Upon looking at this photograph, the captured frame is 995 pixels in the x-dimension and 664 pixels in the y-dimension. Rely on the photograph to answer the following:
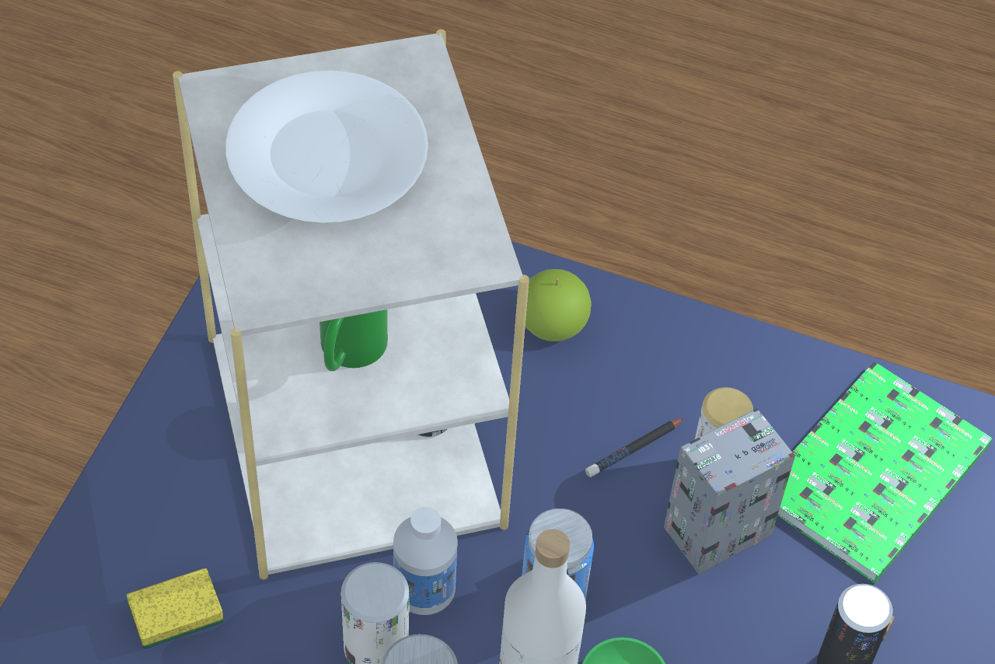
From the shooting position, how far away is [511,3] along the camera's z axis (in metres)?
3.608

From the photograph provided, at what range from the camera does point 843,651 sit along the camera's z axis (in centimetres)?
194.7

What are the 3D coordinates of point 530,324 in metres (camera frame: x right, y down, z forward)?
(0.037, -0.008, 2.216)

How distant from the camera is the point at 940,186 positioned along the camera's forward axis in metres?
3.388

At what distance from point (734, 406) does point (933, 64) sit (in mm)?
1698

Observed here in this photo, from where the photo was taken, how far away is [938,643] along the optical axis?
6.715 feet

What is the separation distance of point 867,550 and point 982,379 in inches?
44.90

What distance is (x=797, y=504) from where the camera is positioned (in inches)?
83.40

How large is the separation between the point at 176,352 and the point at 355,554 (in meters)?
0.333

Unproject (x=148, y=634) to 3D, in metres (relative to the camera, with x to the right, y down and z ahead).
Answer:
(-0.350, 0.304, 1.991)

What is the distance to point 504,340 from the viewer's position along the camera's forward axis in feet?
7.388

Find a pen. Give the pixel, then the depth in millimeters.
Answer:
(632, 448), 2161 millimeters

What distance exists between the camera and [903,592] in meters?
2.080

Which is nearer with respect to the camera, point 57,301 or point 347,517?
point 347,517

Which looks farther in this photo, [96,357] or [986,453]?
[96,357]

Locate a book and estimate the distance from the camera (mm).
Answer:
(877,470), 2148 mm

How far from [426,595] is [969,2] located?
82.25 inches

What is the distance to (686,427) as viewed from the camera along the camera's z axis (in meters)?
2.192
